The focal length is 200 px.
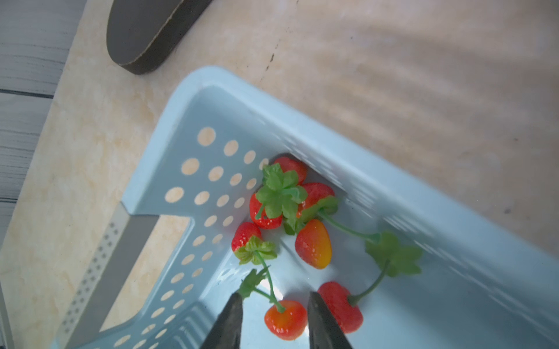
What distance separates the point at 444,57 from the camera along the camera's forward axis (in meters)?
0.105

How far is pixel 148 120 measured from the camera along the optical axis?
8.61 inches

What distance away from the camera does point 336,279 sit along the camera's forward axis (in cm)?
11.7

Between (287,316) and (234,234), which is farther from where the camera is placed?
(234,234)

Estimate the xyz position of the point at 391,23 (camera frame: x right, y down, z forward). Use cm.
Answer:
(6.9, -8.9, 11.8)

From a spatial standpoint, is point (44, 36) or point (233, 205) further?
point (44, 36)

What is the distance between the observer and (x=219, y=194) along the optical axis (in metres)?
0.110

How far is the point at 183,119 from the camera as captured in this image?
0.072 m

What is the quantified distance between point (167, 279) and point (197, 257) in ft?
0.064

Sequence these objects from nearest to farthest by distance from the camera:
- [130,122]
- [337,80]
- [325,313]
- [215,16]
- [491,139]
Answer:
[325,313] < [491,139] < [337,80] < [215,16] < [130,122]

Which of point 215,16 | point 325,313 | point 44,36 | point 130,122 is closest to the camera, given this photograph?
point 325,313

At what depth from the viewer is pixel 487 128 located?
9.5cm

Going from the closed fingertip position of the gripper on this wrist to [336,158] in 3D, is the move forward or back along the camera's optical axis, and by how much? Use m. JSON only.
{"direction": "back", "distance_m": 0.048}

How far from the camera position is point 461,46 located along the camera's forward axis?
10.2 centimetres

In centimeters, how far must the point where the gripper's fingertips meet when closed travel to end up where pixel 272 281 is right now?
4.1

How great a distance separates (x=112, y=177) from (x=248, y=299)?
226mm

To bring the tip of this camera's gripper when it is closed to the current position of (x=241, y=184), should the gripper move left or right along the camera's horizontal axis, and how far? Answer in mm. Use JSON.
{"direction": "left", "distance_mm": 22}

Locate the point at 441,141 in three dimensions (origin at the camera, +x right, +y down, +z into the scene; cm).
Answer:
(8.7, -2.0, 10.3)

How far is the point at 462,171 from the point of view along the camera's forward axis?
98mm

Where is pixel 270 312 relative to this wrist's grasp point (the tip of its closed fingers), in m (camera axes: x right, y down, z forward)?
(-0.004, 0.021, 0.020)

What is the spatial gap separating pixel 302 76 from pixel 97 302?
0.165 m

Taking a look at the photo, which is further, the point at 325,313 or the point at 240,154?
the point at 240,154

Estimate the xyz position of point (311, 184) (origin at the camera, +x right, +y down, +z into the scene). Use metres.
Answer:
(0.021, 0.001, 0.116)

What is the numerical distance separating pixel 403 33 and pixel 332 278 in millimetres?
142

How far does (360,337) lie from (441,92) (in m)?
0.132

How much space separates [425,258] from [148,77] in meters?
0.297

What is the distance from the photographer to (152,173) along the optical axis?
0.248 feet
